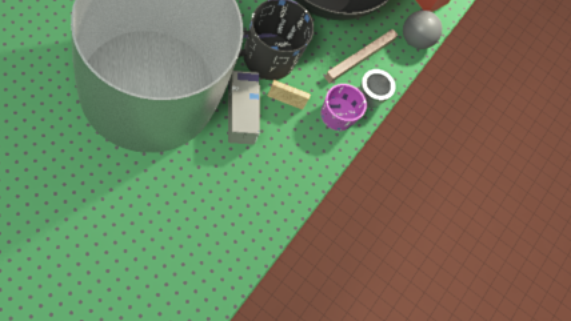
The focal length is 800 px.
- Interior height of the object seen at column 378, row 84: 34 mm
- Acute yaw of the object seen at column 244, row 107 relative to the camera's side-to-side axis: 89 degrees
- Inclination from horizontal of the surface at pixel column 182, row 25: 85 degrees
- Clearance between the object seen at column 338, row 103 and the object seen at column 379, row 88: 9 mm
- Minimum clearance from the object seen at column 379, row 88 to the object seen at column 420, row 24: 77 mm
